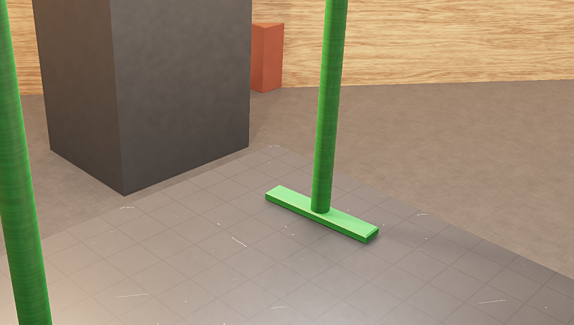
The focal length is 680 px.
What's the as-the-crow-flies distance from pixel [79, 230] to pixel [29, 296], in cm? Return JSON.
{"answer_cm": 30.7}
Order pixel [321, 110] and pixel [238, 118] by distance to the camera: which is closest? Return JSON.
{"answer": "pixel [321, 110]"}
How far does the camera sit from pixel [79, 230], in cm? Return JSON.
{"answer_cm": 82.9}
Need depth of pixel [29, 296] from the camera. Use cm. Return JSON.
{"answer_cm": 52.8}
Which is nearer in depth, pixel [67, 26] or pixel [9, 119]? Return JSON.
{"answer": "pixel [9, 119]"}
